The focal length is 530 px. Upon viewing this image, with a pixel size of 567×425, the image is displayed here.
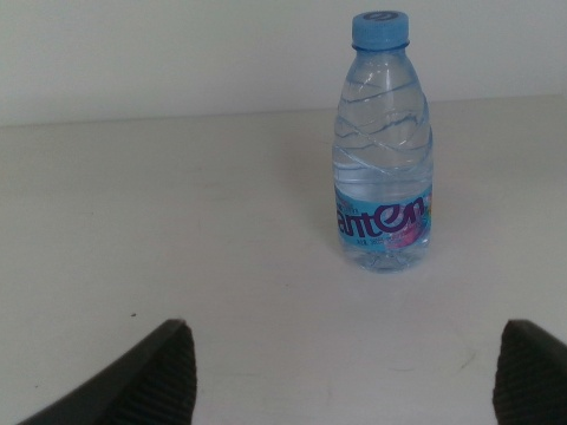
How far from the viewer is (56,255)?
1.421 feet

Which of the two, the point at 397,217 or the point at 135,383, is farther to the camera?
the point at 397,217

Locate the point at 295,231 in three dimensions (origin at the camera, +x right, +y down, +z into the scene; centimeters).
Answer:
(1.0, 1.5, 42.3)

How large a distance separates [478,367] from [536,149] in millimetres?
276

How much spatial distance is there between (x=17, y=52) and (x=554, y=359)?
686 millimetres

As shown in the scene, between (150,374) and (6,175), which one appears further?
(6,175)

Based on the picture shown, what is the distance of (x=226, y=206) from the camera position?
46.7 cm

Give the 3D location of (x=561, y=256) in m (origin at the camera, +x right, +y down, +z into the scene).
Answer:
(0.192, 0.031, 0.359)

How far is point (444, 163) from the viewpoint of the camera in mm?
486

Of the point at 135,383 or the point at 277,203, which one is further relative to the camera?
the point at 277,203

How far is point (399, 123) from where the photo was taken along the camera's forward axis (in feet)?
0.991

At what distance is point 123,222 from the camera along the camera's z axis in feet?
1.523

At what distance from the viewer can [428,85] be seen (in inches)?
23.53

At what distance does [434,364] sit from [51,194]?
1.281 ft

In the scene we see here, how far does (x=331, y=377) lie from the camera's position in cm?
30.0

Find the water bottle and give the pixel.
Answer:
[380,155]

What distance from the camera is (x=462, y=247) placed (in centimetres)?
38.0

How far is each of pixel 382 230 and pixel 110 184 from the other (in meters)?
0.295
